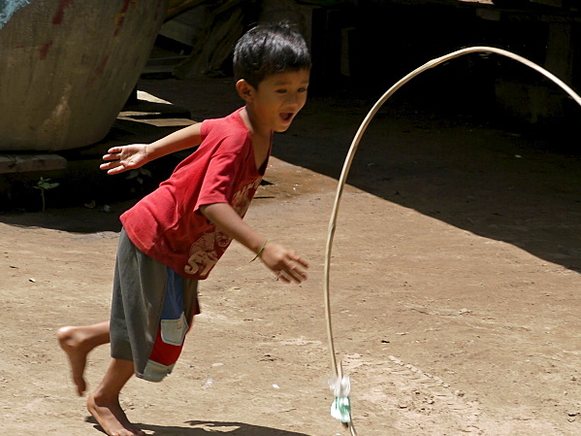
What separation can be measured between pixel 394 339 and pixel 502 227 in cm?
214

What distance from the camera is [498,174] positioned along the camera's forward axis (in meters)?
8.07

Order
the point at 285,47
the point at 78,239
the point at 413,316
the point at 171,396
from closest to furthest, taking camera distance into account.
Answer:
the point at 285,47
the point at 171,396
the point at 413,316
the point at 78,239

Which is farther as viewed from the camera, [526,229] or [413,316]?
[526,229]

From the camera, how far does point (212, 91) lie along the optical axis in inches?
428

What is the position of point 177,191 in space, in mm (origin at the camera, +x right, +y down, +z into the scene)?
(-362, -84, 3410)

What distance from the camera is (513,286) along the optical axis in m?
5.53

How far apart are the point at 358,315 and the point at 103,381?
5.77 feet

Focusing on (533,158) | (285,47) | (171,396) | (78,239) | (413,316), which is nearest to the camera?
(285,47)

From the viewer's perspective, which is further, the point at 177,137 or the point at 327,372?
the point at 327,372

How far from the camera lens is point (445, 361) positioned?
179 inches

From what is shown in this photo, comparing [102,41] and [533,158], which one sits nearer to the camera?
[102,41]

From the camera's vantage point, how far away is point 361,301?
5268 mm

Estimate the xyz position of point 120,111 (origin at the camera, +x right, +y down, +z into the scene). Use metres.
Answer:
(-1.20, -0.76, 7.61)

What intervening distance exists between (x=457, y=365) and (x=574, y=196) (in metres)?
3.34

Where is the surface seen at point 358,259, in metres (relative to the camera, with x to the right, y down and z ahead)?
(0.39, 0.24, 5.98)

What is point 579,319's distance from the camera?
506 centimetres

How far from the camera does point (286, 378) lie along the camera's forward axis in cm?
432

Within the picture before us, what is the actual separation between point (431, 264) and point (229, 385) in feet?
6.68

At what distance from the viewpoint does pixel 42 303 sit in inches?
193

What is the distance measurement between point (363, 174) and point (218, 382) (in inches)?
162

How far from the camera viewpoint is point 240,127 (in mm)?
3328

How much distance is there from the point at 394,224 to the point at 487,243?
692mm
